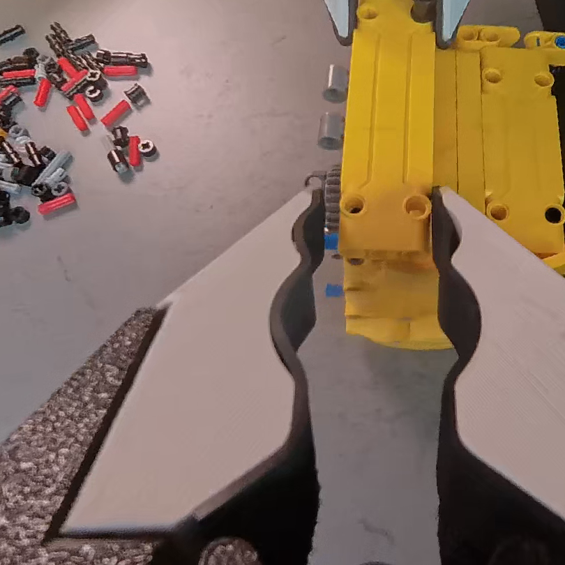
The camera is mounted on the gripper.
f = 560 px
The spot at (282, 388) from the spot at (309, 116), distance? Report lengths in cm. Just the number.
22.2
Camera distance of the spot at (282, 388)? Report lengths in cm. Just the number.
8.2
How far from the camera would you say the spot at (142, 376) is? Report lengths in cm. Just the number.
8.8
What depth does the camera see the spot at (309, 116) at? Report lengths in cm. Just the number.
28.0
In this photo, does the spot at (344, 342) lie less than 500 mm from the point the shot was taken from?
Yes.
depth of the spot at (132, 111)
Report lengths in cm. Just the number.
30.2
